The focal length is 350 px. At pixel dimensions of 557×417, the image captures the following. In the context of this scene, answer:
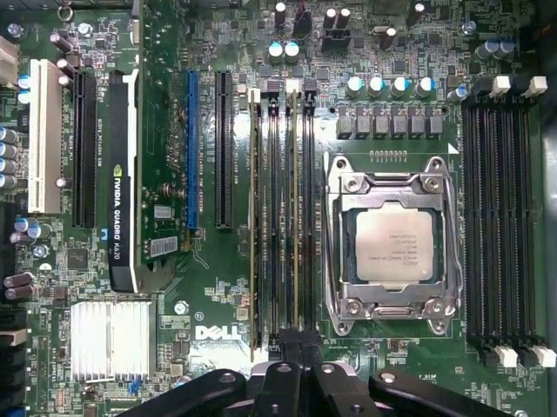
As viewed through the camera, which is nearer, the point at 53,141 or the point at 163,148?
the point at 163,148

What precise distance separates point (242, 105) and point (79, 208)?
0.362 ft

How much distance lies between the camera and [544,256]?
0.198 metres

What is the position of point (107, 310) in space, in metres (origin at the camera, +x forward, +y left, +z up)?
(0.190, 0.094, -0.054)

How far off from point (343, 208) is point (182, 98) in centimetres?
10.5

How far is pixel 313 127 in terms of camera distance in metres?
0.202

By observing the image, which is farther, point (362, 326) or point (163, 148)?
point (362, 326)

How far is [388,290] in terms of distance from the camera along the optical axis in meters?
0.193

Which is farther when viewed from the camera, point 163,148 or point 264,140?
point 264,140

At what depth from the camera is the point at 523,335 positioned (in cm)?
19.0

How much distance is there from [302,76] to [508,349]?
0.190m

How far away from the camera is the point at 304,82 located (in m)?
0.203

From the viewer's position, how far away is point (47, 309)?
0.654ft

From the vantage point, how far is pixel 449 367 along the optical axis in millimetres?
197

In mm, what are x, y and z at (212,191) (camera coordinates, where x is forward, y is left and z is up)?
(201, 37, 13)

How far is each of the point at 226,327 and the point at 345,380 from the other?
11.0 cm

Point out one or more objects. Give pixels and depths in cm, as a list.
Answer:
- white latch (293, 85): 18.4 cm
- green motherboard (218, 304): 19.9 cm

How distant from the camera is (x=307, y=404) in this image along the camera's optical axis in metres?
0.114
